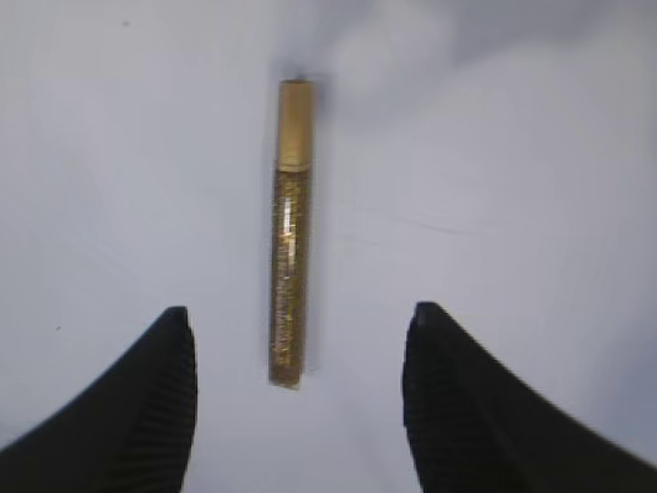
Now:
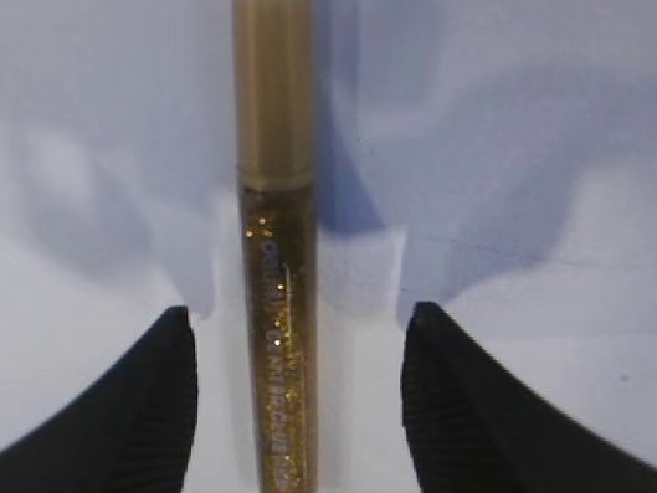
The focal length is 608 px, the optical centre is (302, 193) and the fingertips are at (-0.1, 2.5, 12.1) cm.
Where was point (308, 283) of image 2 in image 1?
[305, 221]
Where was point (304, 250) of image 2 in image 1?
[304, 204]
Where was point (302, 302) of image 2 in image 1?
[301, 232]
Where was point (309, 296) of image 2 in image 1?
[305, 228]
